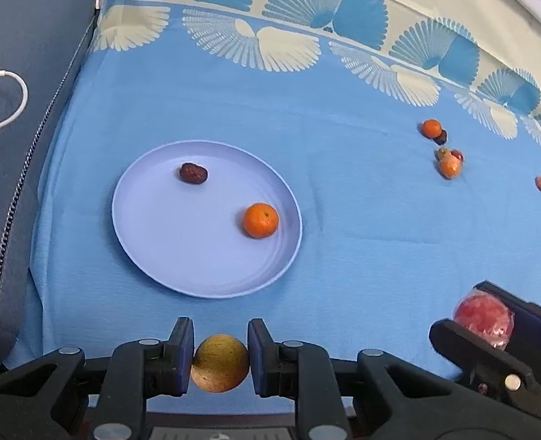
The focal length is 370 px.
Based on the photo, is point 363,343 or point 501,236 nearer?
point 363,343

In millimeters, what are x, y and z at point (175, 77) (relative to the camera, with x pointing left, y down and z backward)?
(143, -224, -527)

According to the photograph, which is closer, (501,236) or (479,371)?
(479,371)

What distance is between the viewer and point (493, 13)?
0.670 meters

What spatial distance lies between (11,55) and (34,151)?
113 millimetres

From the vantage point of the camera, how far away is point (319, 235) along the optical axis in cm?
42.6

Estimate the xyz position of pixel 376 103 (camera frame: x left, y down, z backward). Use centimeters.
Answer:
(-20.0, -21.4, -63.4)

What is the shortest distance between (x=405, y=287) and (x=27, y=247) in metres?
0.418

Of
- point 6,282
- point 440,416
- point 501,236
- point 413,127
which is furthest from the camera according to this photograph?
point 413,127

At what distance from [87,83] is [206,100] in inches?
7.03

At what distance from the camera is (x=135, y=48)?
54.3cm

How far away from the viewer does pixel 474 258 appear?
1.600ft

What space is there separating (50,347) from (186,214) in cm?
19.7

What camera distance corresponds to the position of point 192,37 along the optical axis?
0.598 m

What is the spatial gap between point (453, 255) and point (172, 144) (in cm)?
40.4

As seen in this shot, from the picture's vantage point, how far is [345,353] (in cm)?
35.2

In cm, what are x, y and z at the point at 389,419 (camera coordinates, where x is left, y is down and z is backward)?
(-2.5, 3.9, -6.2)

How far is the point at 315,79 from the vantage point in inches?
24.49

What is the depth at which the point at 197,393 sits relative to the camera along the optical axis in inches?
11.48

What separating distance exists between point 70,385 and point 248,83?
555 mm

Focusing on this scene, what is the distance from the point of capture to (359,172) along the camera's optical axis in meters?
0.512

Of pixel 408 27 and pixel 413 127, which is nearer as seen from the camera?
pixel 413 127

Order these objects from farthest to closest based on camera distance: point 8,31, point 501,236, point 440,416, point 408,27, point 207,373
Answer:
point 408,27 → point 501,236 → point 8,31 → point 207,373 → point 440,416
